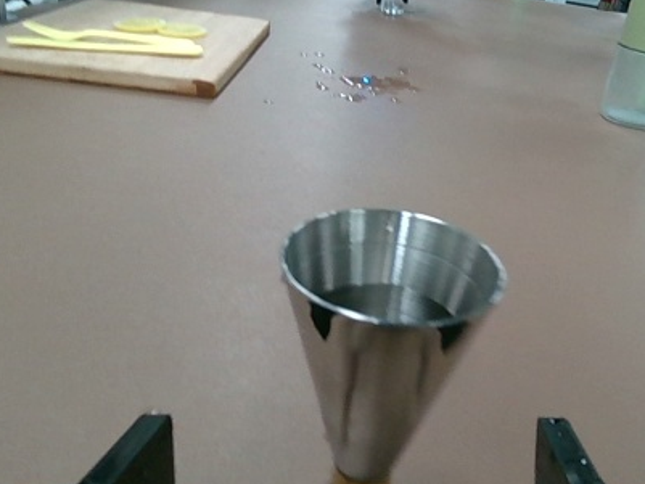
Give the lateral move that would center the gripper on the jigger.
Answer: Right: 10 mm
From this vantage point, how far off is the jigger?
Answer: ~152 mm
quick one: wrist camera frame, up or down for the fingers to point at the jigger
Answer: Up
